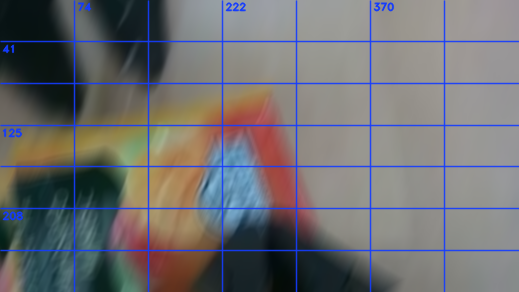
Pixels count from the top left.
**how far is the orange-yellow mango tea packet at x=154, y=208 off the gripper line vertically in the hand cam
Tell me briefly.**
Around 0.007m up, I think.

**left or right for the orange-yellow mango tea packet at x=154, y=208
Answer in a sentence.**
I'd say left.

